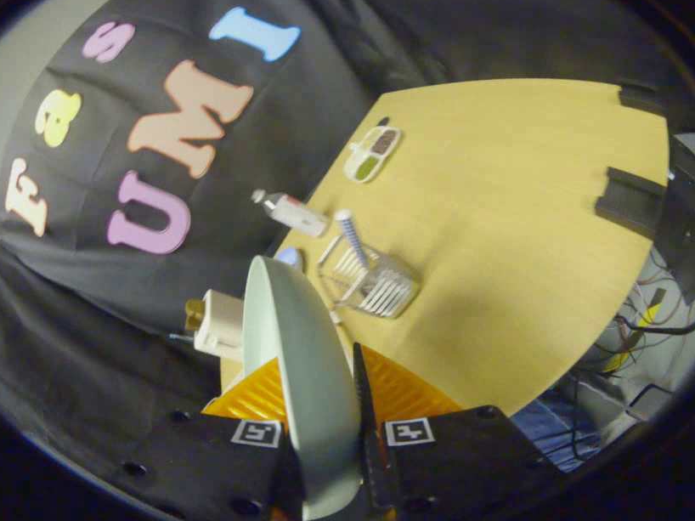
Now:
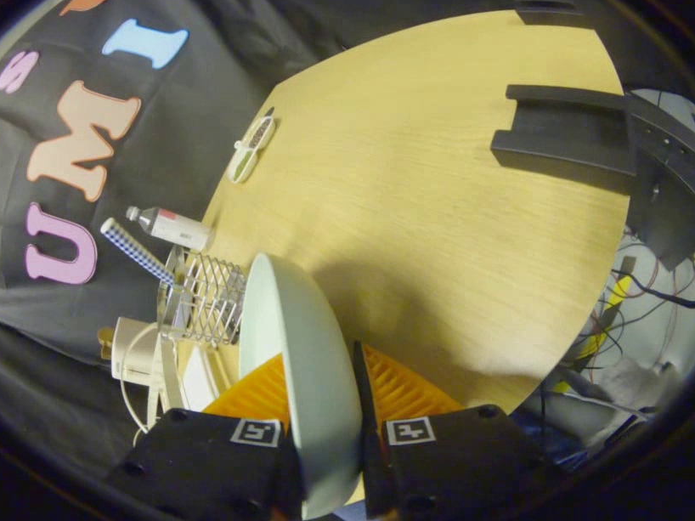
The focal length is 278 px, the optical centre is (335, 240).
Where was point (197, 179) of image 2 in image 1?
[300, 170]
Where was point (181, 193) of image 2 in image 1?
[283, 180]
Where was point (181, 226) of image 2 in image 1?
[304, 213]
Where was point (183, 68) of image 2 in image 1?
[294, 64]
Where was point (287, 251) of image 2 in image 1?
[431, 246]
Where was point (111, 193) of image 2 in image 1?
[215, 172]
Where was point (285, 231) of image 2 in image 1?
[427, 231]
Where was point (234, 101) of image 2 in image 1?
[343, 103]
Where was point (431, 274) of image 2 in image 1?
[540, 269]
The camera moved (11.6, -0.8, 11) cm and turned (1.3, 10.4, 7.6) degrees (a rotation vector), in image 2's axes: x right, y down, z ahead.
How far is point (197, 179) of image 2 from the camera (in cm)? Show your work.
Match in image 1: (300, 170)
Lens distortion: too large to triangulate
Estimated depth ~ 78.2 cm
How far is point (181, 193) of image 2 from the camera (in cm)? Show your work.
Match in image 1: (283, 180)
Lens distortion: too large to triangulate
Estimated depth ~ 77.8 cm
